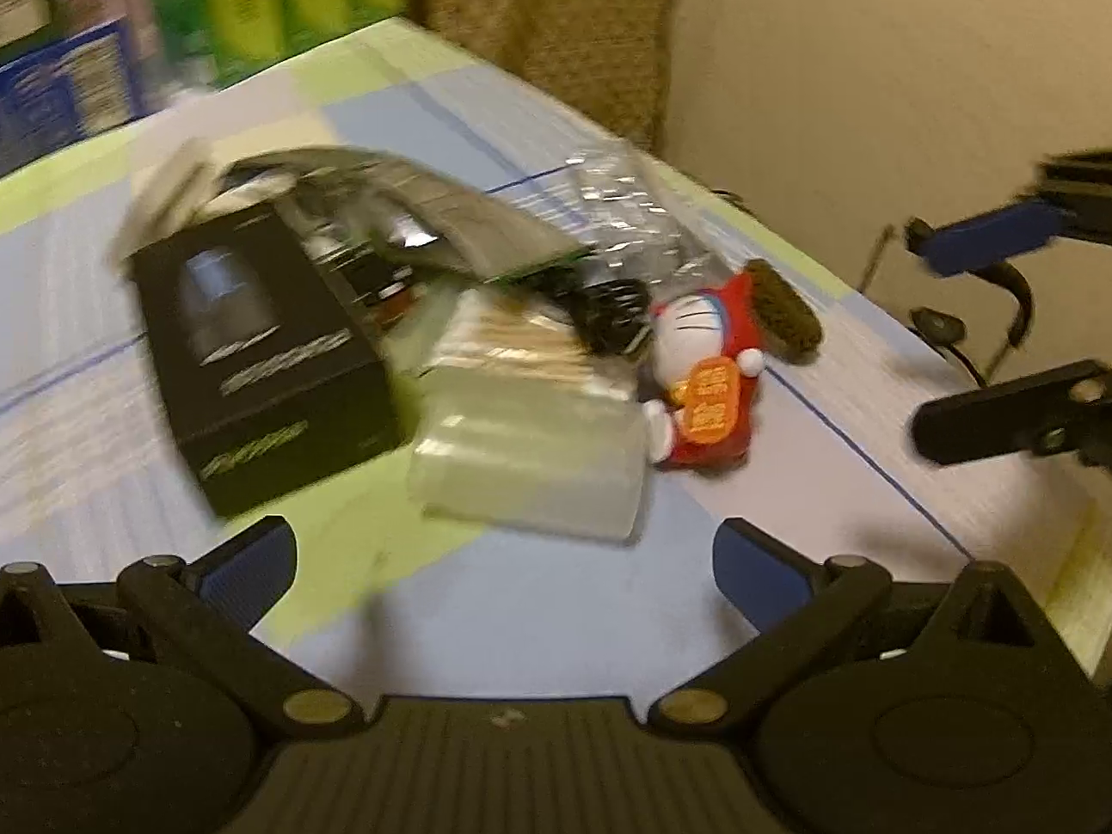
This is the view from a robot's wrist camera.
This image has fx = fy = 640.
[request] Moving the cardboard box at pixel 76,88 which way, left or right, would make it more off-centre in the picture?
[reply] left
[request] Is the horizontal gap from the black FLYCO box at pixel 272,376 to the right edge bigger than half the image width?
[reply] yes
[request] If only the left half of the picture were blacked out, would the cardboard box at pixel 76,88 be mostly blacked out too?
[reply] yes
